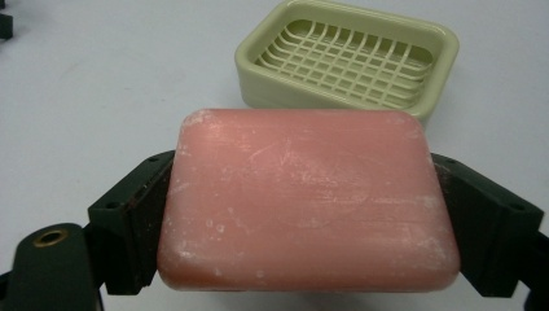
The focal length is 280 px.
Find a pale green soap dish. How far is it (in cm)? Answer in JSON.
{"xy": [350, 58], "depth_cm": 18.8}
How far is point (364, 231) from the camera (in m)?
0.067
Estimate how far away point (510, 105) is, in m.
0.171
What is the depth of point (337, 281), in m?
0.065
